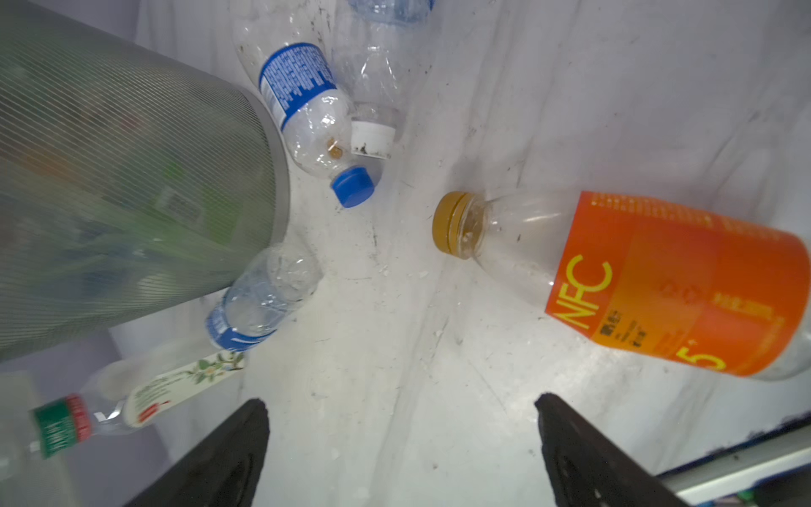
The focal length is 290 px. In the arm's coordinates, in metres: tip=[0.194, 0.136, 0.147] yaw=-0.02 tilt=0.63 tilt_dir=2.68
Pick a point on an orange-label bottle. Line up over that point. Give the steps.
Orange-label bottle: at (680, 284)
Going straight down, the gripper lands at: (500, 286)
Offset right in the picture ≈ 0.079 m
Offset up in the picture ≈ 0.031 m
Picture right, in the arm's axes = (cos(yaw), sin(yaw)) = (cos(-0.02), sin(-0.02)) = (1.000, -0.020)
Picture up, in the arm's axes = (-sin(yaw), cos(yaw)) = (0.020, 1.000)
Move = offset right * picture right + offset up * picture up = 0.079 * (1.000, -0.020) + 0.031 * (0.020, 1.000) = (0.080, 0.029) m
Goal = tip + move = (0.194, 0.136) + (0.080, 0.029) = (0.274, 0.165) m
Length of the move = sqrt(0.080^2 + 0.029^2) = 0.085 m
Already lined up (within 0.02 m)? 0.085 >= 0.02, so no
